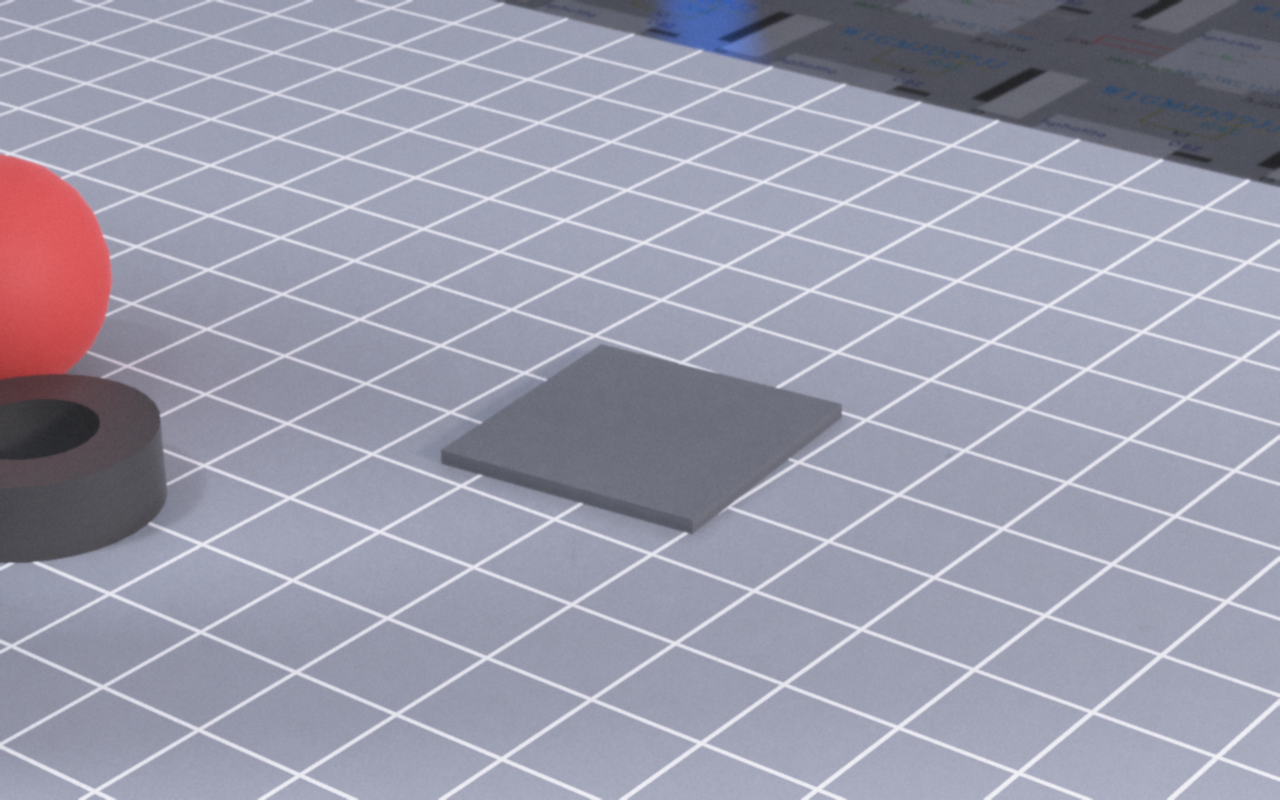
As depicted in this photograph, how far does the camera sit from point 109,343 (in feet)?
2.58

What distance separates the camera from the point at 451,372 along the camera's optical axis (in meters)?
0.77

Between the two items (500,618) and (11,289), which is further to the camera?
(11,289)

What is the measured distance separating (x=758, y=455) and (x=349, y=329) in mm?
134

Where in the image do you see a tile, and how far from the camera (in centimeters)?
(643,437), 72.4 centimeters

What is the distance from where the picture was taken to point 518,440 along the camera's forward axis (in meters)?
0.72

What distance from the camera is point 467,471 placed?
71.8 cm

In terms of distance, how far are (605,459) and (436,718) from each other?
11.4 cm

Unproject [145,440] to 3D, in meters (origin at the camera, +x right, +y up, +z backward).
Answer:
(-0.113, -0.009, -0.693)

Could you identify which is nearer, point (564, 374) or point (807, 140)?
point (564, 374)

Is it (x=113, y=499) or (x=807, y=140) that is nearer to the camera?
(x=113, y=499)

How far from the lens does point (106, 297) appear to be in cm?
75.1

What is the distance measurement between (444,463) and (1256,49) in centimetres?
255.7

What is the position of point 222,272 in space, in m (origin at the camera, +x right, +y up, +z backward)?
(-0.114, 0.035, -0.829)

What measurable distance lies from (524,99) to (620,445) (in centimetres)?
25.5

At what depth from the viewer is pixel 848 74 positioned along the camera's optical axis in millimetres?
3106

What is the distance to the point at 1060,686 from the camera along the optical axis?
0.62 meters

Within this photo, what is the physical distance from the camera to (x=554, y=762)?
602mm
